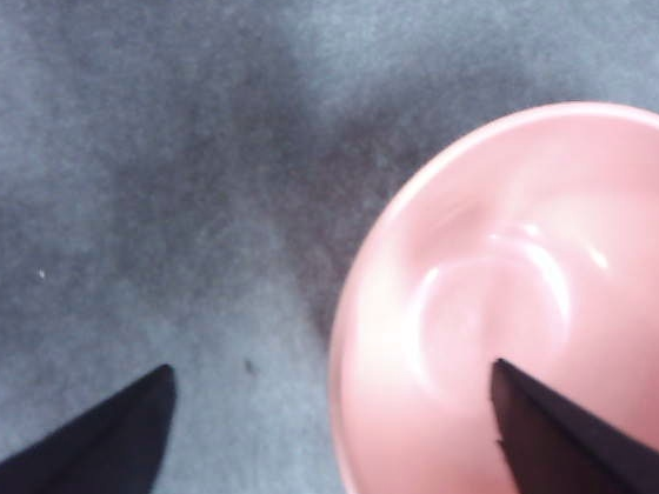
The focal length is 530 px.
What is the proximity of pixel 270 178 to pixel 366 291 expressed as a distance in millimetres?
60

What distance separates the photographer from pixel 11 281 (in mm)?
150

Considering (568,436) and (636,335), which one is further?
(636,335)

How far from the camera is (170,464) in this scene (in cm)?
15.5

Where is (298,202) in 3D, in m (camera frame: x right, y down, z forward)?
(-0.010, -0.013, 0.163)

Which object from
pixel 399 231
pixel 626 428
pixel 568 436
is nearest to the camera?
pixel 568 436

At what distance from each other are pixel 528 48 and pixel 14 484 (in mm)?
178

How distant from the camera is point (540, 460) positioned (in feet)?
0.313

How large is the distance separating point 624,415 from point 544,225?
61mm

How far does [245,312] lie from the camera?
0.524 feet

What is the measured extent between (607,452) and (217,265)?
0.366 feet

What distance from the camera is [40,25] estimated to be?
0.152m

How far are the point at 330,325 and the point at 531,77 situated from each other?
10.4cm

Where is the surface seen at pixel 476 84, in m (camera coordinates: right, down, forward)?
(0.047, -0.052, 0.172)

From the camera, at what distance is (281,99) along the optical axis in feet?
0.533

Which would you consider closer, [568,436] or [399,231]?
[568,436]

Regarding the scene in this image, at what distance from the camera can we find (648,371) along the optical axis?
157mm

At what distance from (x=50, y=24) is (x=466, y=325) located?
0.491ft

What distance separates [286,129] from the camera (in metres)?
0.163

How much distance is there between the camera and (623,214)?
0.149m

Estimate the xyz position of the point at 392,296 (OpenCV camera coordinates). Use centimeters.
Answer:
(1.8, 1.4, 15.1)

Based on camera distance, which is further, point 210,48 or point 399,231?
point 210,48

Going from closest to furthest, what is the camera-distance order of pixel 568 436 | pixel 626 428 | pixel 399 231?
pixel 568 436, pixel 399 231, pixel 626 428
